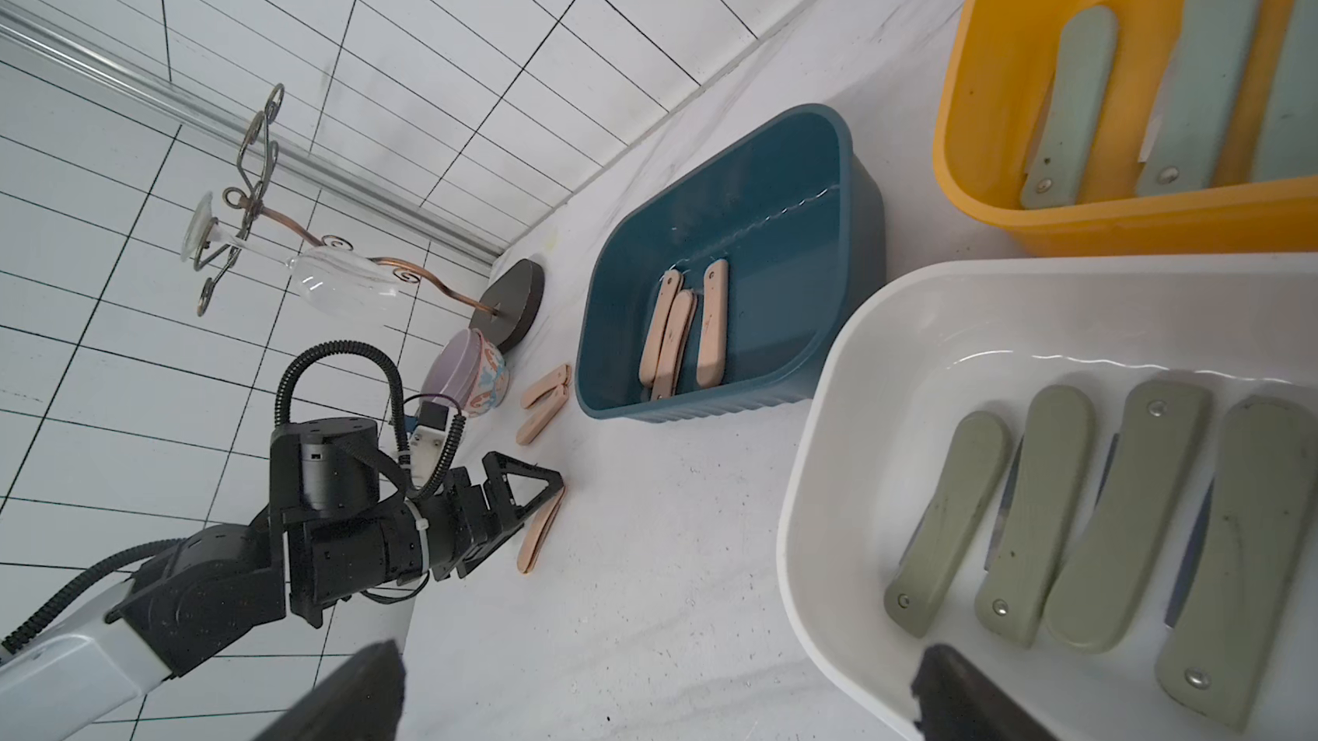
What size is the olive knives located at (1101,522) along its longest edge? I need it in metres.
0.099 m
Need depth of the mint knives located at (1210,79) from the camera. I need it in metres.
0.207 m
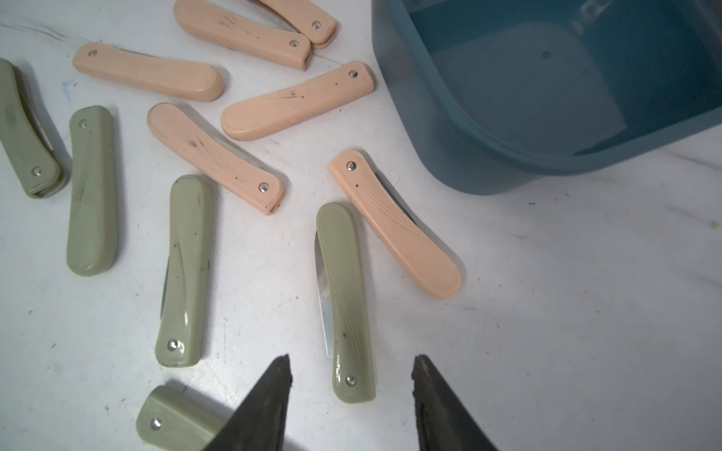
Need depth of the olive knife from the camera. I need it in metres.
0.138 m
